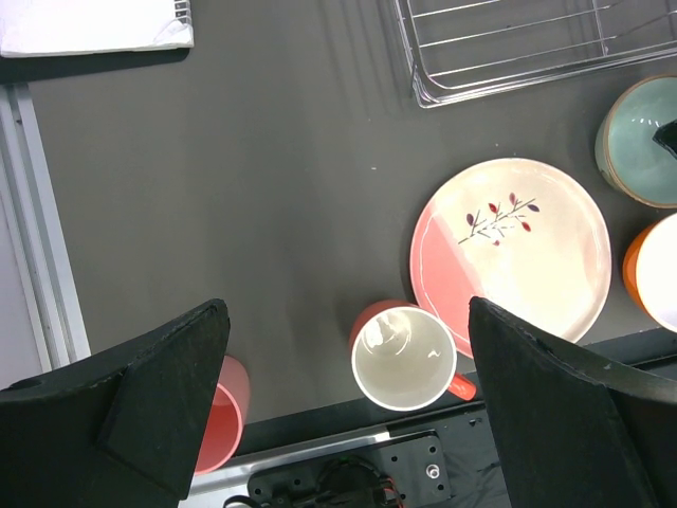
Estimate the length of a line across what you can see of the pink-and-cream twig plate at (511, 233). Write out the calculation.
Physical span ≈ 20.7 cm
Edges: (411, 269), (608, 239)
Span in the image = √((608 − 411)² + (269 − 239)²) = 199 px
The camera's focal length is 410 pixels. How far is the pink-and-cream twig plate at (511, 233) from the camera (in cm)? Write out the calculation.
Depth = focal length × physical span / span in the image = 410 × 20.7 / 199 = 42.6 cm
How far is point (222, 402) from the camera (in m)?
0.404
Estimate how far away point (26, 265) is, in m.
0.433
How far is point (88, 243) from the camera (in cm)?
40.6
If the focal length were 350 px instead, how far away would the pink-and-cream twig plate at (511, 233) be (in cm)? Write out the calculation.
Depth = focal length × physical span / span in the image = 350 × 20.7 / 199 = 36.4 cm
